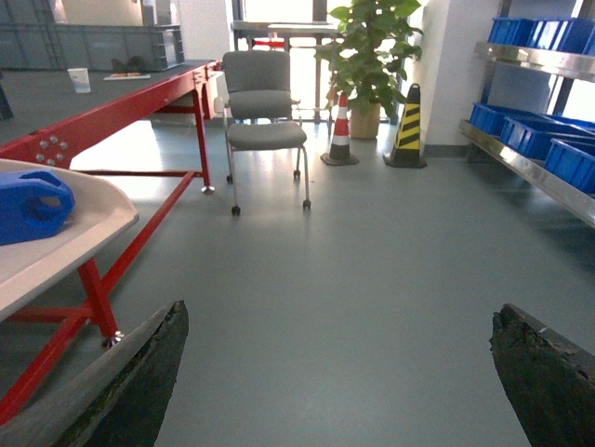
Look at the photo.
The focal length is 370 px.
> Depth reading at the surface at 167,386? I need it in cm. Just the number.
8.8
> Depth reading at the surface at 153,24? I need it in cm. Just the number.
202.8
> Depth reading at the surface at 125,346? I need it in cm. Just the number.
7.9
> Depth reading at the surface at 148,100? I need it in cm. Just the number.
162.4
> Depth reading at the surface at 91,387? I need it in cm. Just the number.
6.7
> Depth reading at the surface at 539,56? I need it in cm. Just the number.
209.8
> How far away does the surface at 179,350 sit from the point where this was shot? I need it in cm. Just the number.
9.6
